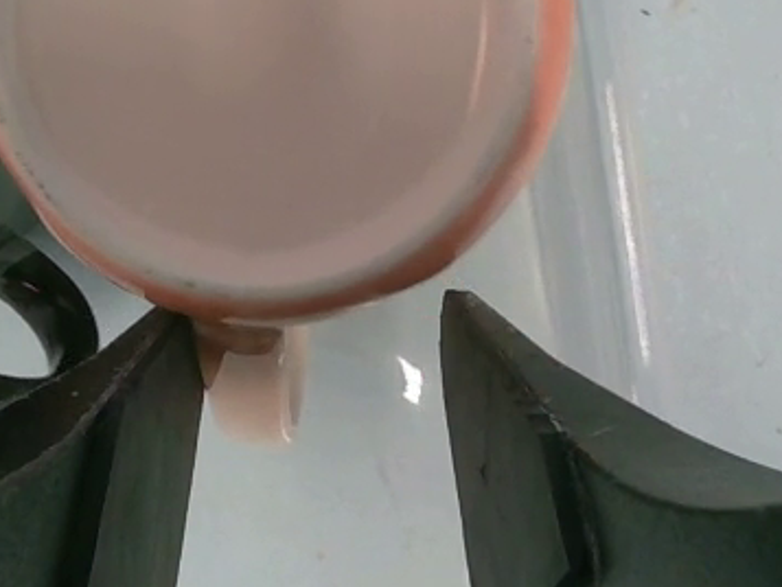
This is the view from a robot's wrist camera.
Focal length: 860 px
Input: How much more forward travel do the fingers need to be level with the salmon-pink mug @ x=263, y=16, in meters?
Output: 0.006 m
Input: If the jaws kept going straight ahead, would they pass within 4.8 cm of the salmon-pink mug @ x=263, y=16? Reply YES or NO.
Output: NO
